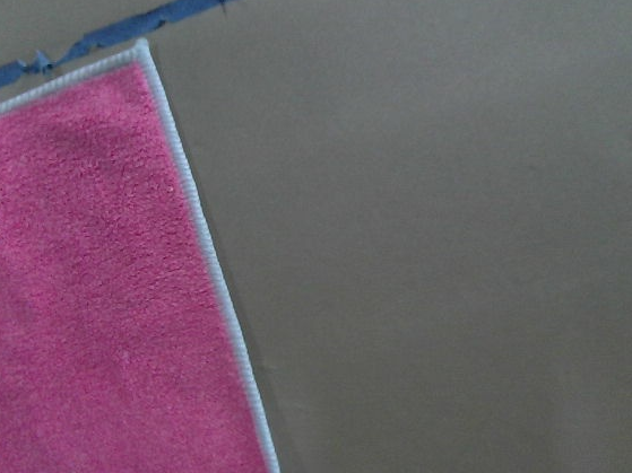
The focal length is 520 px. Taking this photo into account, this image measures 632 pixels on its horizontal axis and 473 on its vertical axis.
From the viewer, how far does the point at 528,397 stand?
20.9cm

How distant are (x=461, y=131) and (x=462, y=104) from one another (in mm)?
11

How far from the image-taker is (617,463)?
0.666 ft

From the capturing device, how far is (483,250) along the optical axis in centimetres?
21.4

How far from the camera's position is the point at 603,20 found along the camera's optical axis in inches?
8.18

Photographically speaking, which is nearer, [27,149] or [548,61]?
[548,61]

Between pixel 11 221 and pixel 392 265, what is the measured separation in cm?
18.2

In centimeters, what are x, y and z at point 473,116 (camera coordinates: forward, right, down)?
(21.6, 6.5, -4.9)

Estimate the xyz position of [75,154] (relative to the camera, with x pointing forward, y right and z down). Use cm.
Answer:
(24.5, -11.3, -3.9)

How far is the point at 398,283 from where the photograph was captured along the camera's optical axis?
0.220m

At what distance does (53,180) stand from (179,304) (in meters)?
0.086

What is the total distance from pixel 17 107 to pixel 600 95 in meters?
0.261

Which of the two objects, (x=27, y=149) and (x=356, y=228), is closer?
(x=356, y=228)

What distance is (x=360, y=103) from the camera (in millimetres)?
224

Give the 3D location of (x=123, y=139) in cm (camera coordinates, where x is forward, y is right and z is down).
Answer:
(23.9, -8.8, -4.5)

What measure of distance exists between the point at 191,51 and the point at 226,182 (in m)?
0.063

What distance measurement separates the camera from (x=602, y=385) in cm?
20.5

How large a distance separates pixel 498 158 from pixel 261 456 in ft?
0.527

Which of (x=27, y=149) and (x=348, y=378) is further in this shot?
(x=27, y=149)

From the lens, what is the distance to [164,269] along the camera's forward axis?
0.772ft

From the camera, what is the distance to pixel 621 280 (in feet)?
0.671
